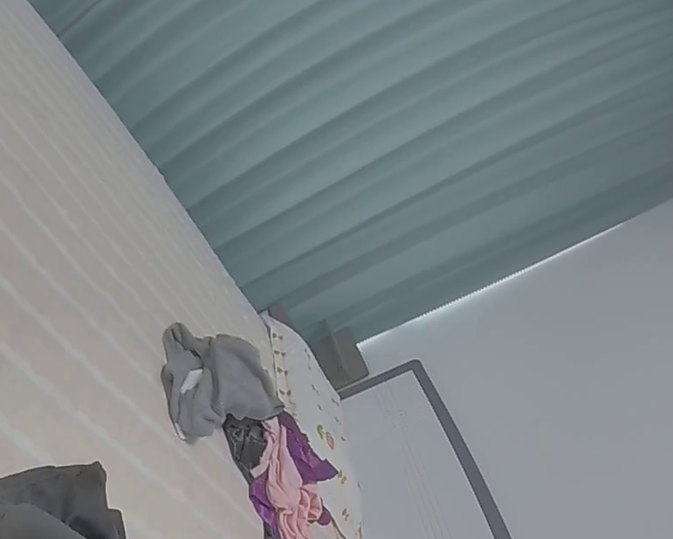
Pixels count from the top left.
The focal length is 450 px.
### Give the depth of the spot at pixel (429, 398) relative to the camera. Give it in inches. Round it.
That's 65 inches.

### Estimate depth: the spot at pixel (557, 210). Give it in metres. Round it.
It's roughly 2.08 metres from the lens.

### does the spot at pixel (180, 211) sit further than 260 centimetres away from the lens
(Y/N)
N

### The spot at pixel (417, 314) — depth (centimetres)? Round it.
It's roughly 215 centimetres from the lens.

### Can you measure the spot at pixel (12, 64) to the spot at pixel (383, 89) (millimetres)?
1285 millimetres or so.

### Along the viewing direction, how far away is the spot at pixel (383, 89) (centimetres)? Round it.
Maybe 174 centimetres.

